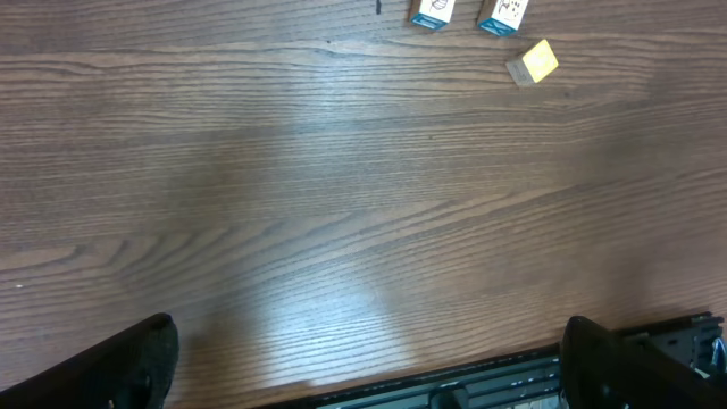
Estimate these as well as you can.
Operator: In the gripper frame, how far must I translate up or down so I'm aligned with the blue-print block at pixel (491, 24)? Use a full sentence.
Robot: In the end effector's frame, the blue-print block at pixel (491, 24)'s up/down displacement from the approach line is 73 mm up.
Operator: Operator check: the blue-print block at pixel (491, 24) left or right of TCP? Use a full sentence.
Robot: Relative to my fingers, the blue-print block at pixel (491, 24) is on my right.
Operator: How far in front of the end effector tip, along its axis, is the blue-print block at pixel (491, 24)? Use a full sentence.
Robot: Ignoring sideways offset, the blue-print block at pixel (491, 24) is ahead of the fingertips along the tool axis by 317 mm.
